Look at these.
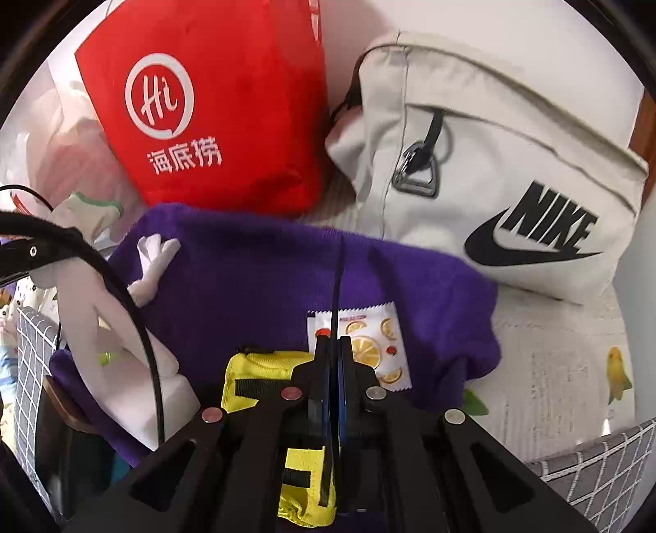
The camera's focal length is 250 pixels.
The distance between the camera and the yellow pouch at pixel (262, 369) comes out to 13 cm.
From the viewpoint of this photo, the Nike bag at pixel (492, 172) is 13 cm away.
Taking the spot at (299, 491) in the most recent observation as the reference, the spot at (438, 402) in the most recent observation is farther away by 3 cm.
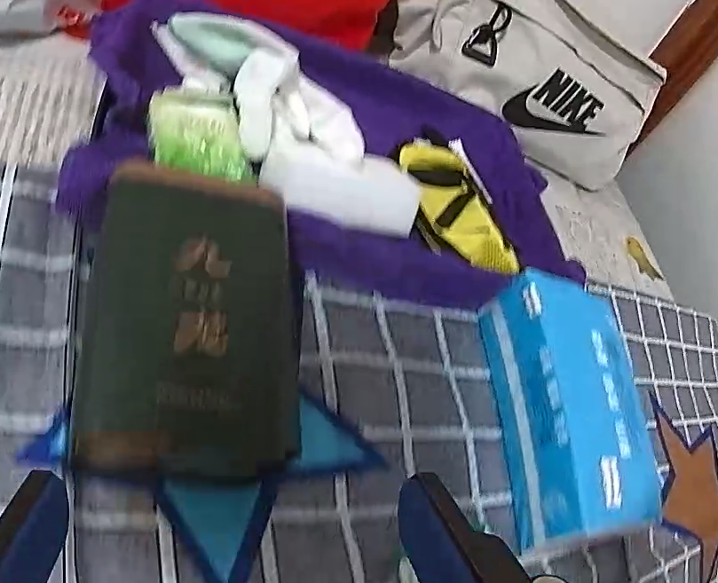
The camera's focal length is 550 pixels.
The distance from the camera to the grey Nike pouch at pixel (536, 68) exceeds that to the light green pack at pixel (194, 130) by 19 cm.
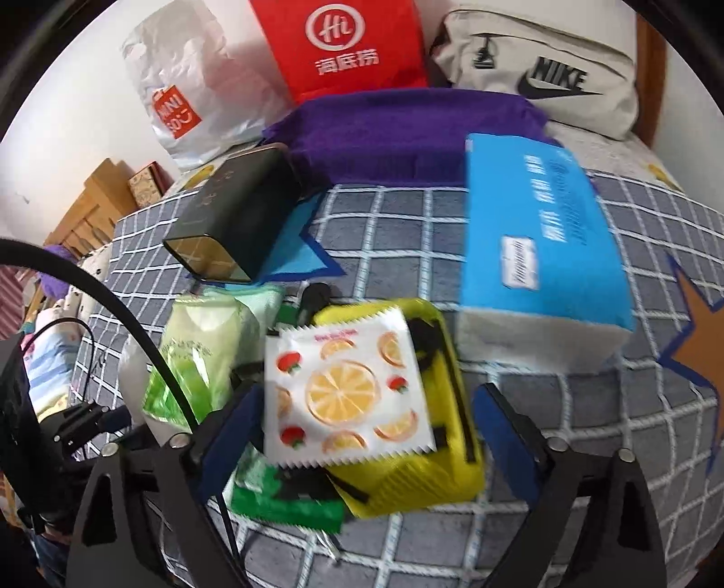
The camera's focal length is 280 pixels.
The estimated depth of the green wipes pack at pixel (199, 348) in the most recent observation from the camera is 12 cm.
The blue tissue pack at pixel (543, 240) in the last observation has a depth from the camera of 11 cm.
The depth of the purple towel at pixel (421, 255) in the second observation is 30 cm.
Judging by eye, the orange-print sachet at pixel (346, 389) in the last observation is 11 cm from the camera.
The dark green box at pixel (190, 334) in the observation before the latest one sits 18 cm from the camera.
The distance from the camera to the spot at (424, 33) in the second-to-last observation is 46 cm.
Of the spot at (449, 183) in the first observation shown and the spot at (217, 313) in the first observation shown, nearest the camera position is the spot at (449, 183) in the first observation shown.
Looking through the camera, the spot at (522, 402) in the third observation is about 12 cm away.
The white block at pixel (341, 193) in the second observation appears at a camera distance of 28 cm.
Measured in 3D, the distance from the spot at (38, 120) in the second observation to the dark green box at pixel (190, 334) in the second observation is 20 cm.
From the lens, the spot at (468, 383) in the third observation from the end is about 15 cm away.
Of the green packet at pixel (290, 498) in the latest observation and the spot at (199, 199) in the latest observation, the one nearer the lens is the green packet at pixel (290, 498) in the latest observation.
